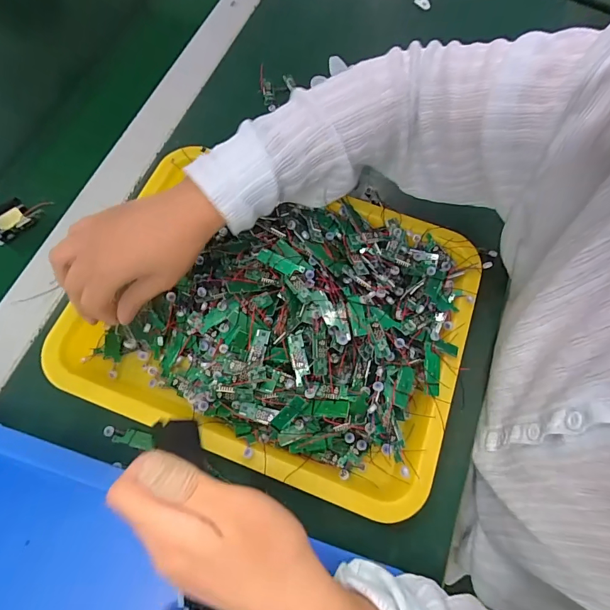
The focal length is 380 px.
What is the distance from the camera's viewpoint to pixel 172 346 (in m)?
0.344

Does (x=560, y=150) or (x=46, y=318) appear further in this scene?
(x=46, y=318)

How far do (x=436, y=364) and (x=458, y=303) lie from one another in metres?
0.063

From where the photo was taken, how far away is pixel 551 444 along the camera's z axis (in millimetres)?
254

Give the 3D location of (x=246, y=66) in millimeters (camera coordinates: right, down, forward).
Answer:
(-82, -334, 538)

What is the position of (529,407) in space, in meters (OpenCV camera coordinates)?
(0.163, 0.075, 0.280)

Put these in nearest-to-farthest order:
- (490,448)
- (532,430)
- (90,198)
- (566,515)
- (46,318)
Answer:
(566,515) < (532,430) < (490,448) < (46,318) < (90,198)

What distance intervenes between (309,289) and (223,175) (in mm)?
120

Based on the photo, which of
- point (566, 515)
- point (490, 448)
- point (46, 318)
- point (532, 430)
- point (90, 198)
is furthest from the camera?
point (90, 198)

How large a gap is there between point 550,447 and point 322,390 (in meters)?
0.161

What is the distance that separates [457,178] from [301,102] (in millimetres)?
141

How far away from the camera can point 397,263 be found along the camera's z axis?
350 mm

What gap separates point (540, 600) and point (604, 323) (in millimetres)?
216

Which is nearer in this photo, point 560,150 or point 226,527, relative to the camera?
point 226,527

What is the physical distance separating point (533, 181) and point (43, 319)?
1.386 ft

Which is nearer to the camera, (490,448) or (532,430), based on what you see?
(532,430)

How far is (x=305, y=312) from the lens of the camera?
1.080 feet

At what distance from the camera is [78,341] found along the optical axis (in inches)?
13.33

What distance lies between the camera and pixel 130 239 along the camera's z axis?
0.258 m

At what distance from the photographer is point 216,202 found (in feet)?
0.882

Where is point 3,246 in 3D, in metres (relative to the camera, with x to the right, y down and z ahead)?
(-0.306, -0.060, 0.390)

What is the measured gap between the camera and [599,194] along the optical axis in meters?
0.238

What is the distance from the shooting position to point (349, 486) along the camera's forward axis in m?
0.292
